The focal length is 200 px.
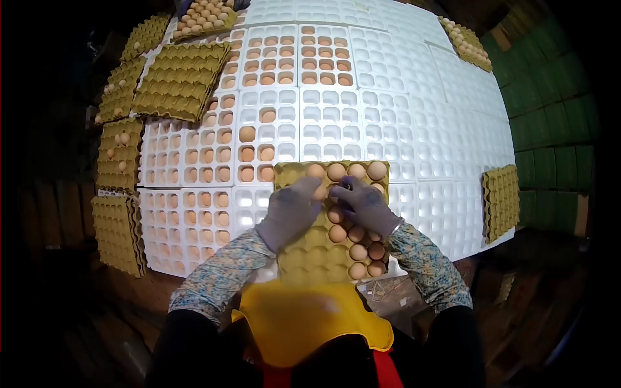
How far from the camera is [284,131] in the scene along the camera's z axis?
23.74 inches

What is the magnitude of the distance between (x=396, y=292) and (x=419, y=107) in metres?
1.43

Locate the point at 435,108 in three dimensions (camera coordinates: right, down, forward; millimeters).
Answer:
(472, -287, 561)

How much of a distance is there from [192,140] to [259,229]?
0.42 meters

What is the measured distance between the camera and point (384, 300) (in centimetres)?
133.4

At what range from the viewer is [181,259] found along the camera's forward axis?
537 millimetres

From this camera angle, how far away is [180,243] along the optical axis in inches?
21.20

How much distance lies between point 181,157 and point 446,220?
0.91 m

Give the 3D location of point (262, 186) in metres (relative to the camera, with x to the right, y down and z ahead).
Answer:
(-0.115, -0.006, 0.535)

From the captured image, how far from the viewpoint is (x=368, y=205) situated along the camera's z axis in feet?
1.19

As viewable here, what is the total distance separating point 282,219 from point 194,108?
0.43 metres

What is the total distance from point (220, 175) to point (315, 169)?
0.30 meters

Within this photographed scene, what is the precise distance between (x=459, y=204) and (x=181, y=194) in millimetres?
938

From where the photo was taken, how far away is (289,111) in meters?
0.59

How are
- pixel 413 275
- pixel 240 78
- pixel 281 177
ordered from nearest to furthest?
1. pixel 413 275
2. pixel 281 177
3. pixel 240 78

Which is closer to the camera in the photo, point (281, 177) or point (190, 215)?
point (281, 177)

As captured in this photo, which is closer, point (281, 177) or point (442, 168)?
point (281, 177)

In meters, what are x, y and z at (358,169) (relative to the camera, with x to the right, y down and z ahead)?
(0.126, -0.044, 0.455)

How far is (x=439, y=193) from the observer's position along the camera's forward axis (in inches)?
21.86

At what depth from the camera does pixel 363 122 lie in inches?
21.55

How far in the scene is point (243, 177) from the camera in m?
0.56

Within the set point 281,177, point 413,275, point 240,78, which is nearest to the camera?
point 413,275
